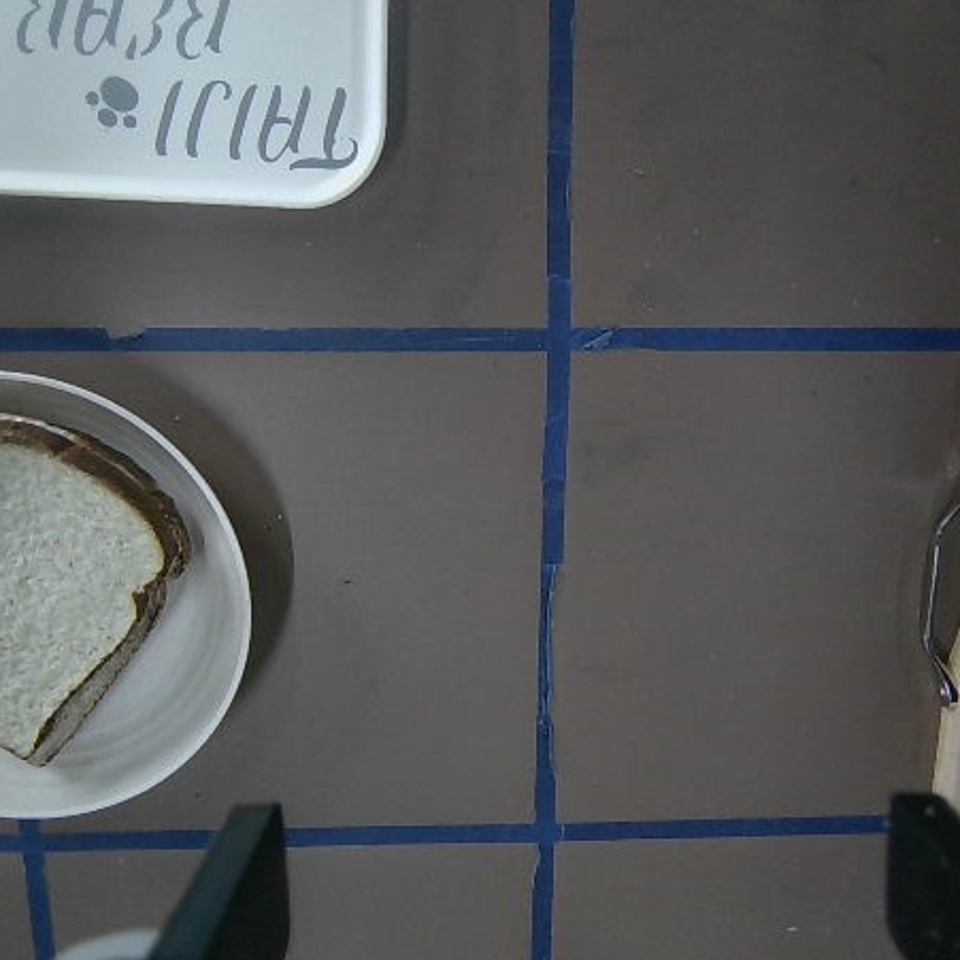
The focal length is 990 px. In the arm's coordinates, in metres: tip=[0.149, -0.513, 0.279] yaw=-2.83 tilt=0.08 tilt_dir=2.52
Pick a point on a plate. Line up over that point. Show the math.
Plate: pixel (169, 699)
Going straight down, the gripper lands at: (505, 484)
Offset right in the image ≈ -0.154 m
Offset up in the image ≈ -0.094 m
Image right, in the arm's axes = (cos(yaw), sin(yaw)) = (cos(-2.83), sin(-2.83)) = (-0.952, -0.307)
Image up, in the arm's axes = (-sin(yaw), cos(yaw)) = (0.307, -0.952)
Move = offset right × image right + offset up × image up = -0.154 × (-0.952, -0.307) + (-0.094) × (0.307, -0.952) = (0.118, 0.137) m
Target = tip + move = (0.149, -0.513) + (0.118, 0.137) = (0.267, -0.376) m
Distance to move = √(0.118² + 0.137²) = 0.181 m
Lined up before moving (within 0.02 m)? 0.181 ≥ 0.02, so no
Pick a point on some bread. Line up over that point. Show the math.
Bread: pixel (3, 586)
Going straight down, the gripper lands at: (505, 484)
Offset right in the image ≈ -0.204 m
Offset up in the image ≈ -0.028 m
Image right, in the arm's axes = (cos(yaw), sin(yaw)) = (cos(-2.83), sin(-2.83)) = (-0.952, -0.307)
Image up, in the arm's axes = (-sin(yaw), cos(yaw)) = (0.307, -0.952)
Move = offset right × image right + offset up × image up = -0.204 × (-0.952, -0.307) + (-0.028) × (0.307, -0.952) = (0.186, 0.089) m
Target = tip + move = (0.149, -0.513) + (0.186, 0.089) = (0.335, -0.424) m
Distance to move = √(0.186² + 0.089²) = 0.206 m
Lined up before moving (within 0.02 m)? 0.206 ≥ 0.02, so no
